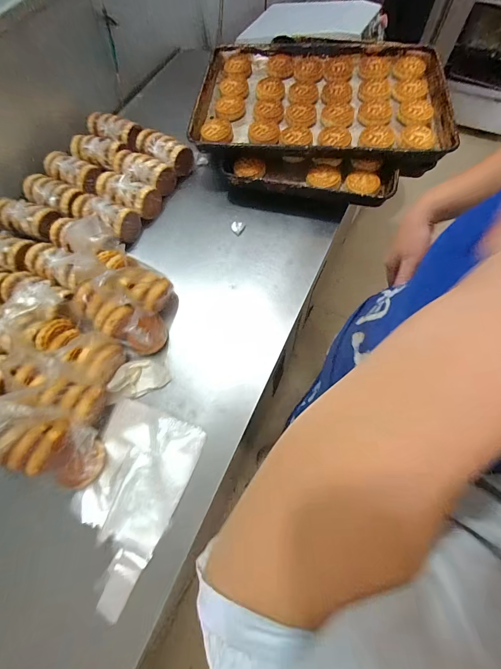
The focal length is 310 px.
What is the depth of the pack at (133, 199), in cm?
75.9
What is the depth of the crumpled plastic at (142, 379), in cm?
58.7
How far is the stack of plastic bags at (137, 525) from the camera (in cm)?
50.3
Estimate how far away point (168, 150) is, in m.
0.792
